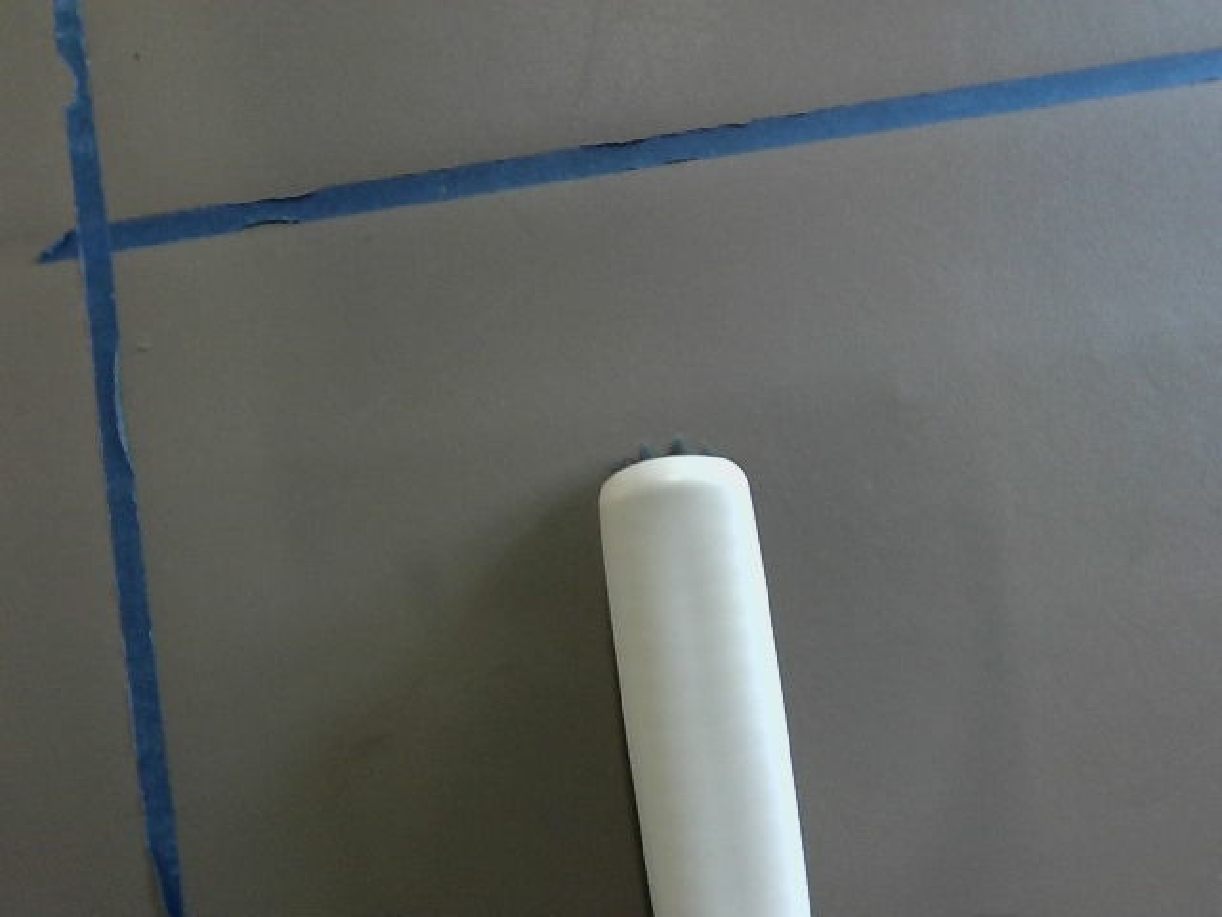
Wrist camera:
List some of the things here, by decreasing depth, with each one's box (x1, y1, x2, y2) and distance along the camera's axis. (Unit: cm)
- blue masking tape: [55, 0, 183, 917], 28.7 cm
- blue masking tape: [111, 48, 1222, 250], 28.3 cm

